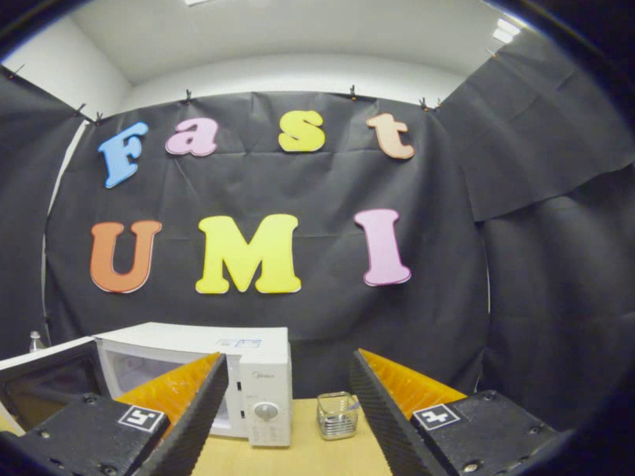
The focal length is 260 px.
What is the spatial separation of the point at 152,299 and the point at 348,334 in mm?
689

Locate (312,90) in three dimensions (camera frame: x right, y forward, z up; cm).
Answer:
(0.6, 107.2, 85.3)

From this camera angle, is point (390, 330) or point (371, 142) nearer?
point (390, 330)

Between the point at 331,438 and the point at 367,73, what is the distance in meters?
1.872

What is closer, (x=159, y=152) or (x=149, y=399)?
(x=149, y=399)

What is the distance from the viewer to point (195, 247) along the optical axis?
2.593 ft

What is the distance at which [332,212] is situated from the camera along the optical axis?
906 mm

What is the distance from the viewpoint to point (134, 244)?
726mm

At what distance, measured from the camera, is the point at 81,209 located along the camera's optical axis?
0.688m

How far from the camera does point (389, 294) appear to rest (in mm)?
856

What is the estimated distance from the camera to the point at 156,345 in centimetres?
36.4

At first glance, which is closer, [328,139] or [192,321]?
[192,321]

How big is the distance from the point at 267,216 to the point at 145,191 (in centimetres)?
50.8

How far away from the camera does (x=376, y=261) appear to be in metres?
0.875

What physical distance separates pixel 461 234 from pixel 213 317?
3.389ft

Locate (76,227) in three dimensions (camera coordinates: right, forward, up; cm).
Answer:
(-95.6, 65.9, 7.6)

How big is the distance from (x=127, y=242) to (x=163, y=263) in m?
0.180

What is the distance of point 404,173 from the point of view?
3.245 feet

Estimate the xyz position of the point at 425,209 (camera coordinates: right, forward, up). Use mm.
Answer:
(448, 963, 140)

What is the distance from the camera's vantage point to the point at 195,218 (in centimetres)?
81.9

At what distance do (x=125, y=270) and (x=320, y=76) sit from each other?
56.32 inches

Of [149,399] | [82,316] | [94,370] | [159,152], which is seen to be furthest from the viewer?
[159,152]

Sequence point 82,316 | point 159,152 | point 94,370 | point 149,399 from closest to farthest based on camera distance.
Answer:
point 149,399 < point 94,370 < point 82,316 < point 159,152
